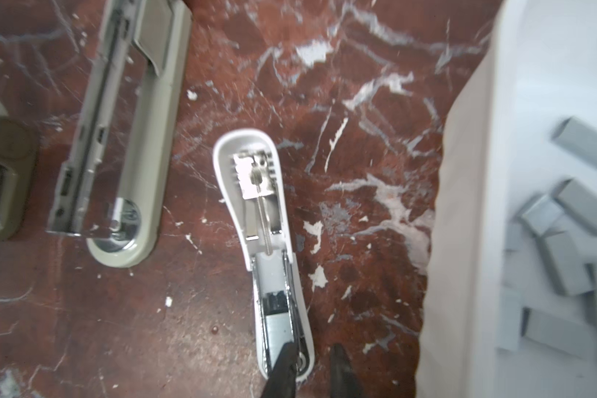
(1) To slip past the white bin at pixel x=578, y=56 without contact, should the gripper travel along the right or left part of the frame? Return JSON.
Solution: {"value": "left"}
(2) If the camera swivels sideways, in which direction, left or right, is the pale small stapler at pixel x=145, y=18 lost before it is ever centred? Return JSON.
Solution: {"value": "right"}
